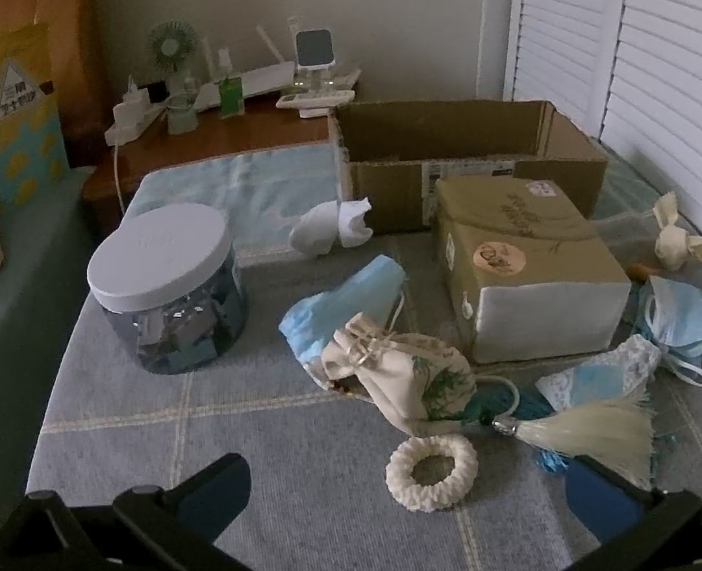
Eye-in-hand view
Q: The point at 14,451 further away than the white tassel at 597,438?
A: Yep.
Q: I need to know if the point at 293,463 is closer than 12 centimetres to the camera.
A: Nope.
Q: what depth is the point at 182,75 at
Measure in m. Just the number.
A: 0.777
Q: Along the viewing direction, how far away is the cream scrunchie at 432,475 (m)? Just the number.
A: 0.229
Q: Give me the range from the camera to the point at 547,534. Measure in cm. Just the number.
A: 19.6
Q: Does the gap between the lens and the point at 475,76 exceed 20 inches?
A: Yep.
